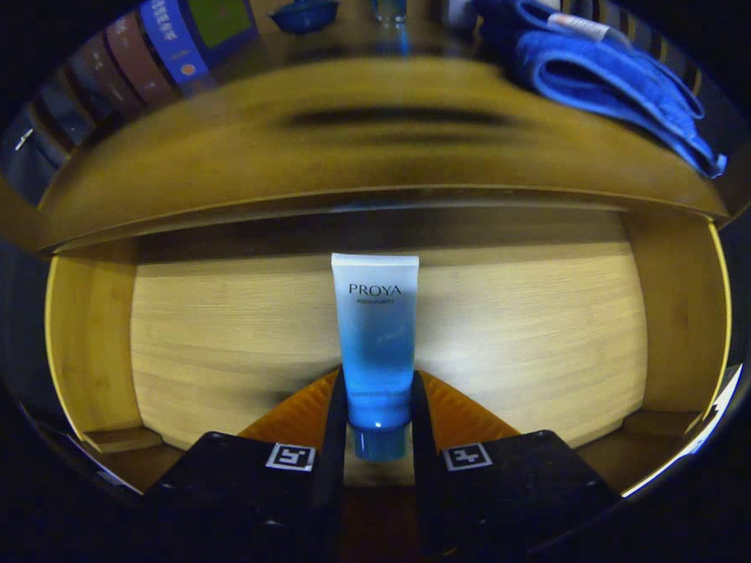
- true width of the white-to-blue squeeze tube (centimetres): 3.3
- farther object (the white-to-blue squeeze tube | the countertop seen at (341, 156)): white-to-blue squeeze tube
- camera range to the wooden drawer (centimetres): 17.9
